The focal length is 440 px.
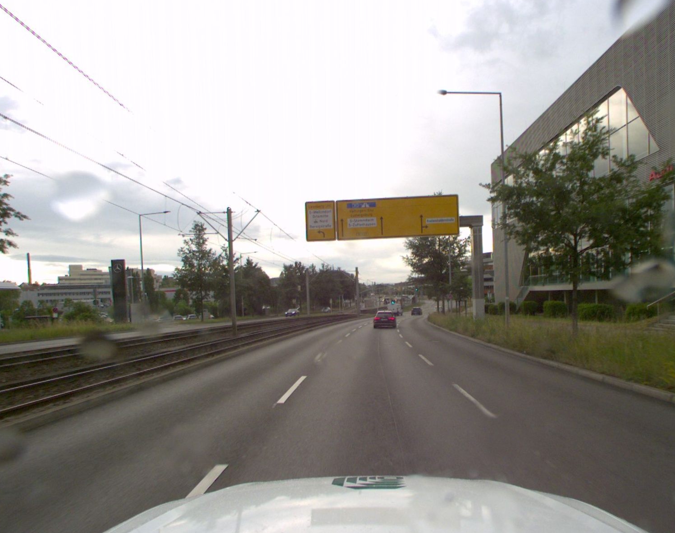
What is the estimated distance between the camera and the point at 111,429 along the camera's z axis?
5648 mm

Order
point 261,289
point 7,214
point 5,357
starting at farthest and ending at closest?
point 261,289 → point 7,214 → point 5,357

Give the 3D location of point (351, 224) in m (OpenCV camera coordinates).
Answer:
(1.00, -2.66, 29.17)

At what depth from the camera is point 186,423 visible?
5.98m

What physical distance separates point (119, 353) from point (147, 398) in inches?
343

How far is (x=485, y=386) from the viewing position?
8306 mm

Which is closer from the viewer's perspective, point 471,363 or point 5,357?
point 471,363

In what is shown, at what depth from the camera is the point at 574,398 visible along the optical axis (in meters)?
7.14

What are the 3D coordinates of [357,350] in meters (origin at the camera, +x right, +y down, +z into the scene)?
(0.80, 3.13, 16.14)

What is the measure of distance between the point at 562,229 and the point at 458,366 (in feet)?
16.4

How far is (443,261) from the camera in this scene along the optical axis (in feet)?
149

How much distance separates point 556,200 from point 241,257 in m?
62.1

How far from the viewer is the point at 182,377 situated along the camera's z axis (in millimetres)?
10115

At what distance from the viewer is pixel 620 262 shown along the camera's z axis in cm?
1223

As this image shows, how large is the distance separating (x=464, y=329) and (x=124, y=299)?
46206mm

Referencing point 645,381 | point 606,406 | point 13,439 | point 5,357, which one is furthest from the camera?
point 5,357

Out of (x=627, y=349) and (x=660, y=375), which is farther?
(x=627, y=349)

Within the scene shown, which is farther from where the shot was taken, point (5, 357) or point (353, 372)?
point (5, 357)

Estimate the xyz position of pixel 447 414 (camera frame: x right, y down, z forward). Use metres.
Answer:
(1.64, 2.16, 6.19)

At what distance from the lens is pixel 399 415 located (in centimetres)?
616

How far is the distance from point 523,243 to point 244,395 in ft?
36.5

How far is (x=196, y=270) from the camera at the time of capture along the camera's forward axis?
62233mm

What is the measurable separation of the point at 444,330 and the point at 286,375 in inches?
800
